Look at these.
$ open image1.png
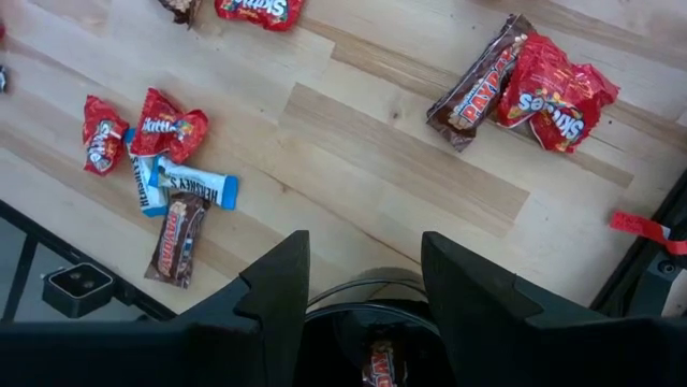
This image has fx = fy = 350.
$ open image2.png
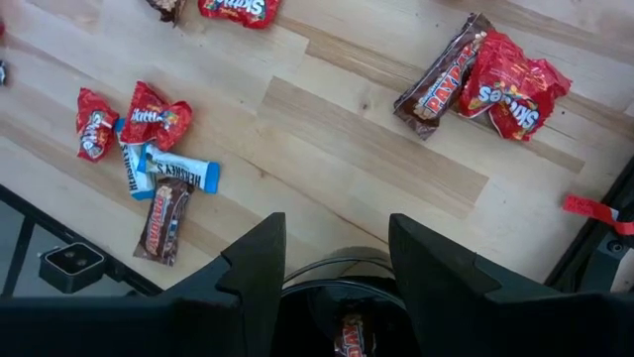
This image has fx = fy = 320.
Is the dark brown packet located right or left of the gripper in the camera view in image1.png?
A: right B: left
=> B
